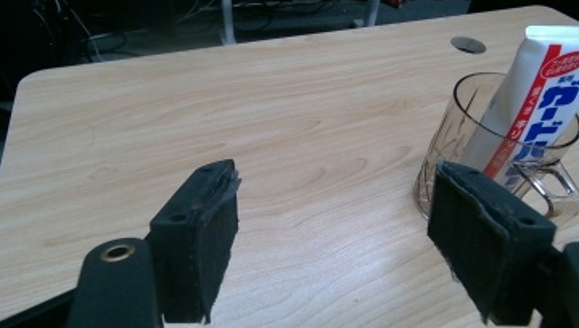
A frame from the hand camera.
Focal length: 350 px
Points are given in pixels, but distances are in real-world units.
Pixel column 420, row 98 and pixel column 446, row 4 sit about 2.291m from each other.
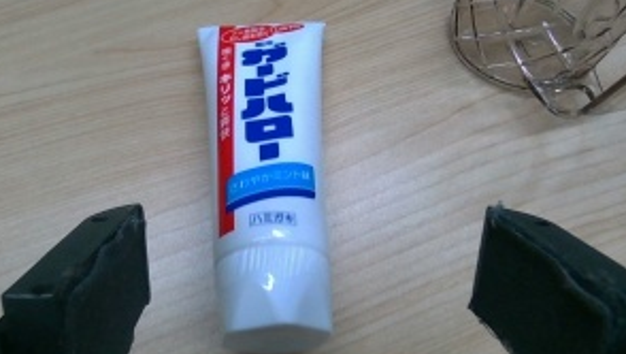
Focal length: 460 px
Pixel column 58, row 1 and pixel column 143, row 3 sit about 0.046m from each other.
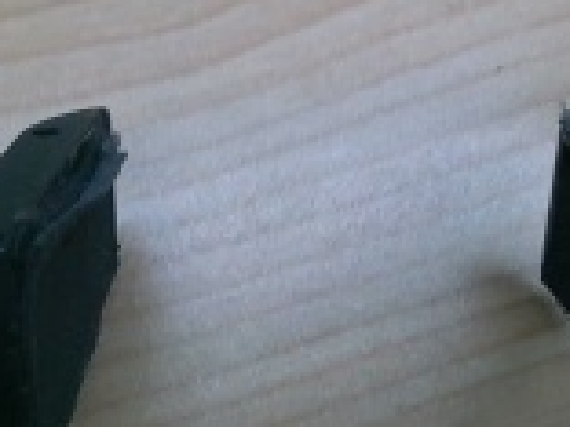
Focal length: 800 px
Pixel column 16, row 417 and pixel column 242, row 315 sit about 0.040m from each other.
